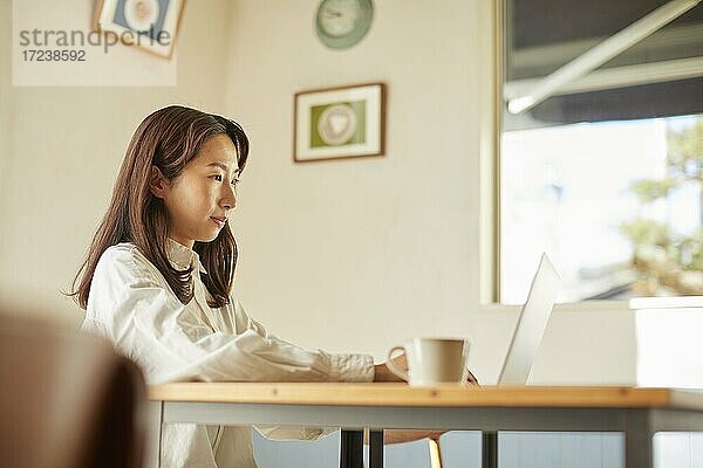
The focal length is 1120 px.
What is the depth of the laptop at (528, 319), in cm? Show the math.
Opposite edges: (549, 258), (504, 385)
Actual span ≈ 20.2 cm
Apparent span = √((549 − 504)² + (385 − 258)²) = 135 px
Distance = focal length × actual span / apparent span = 1120 × 20.2 / 135 = 167.6 cm
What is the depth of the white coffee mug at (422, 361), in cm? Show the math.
Opposite edges: (385, 361), (467, 361)
Actual span ≈ 10.2 cm
Apparent span = 467 − 385 = 82 px
Distance = focal length × actual span / apparent span = 1120 × 10.2 / 82 = 139.3 cm
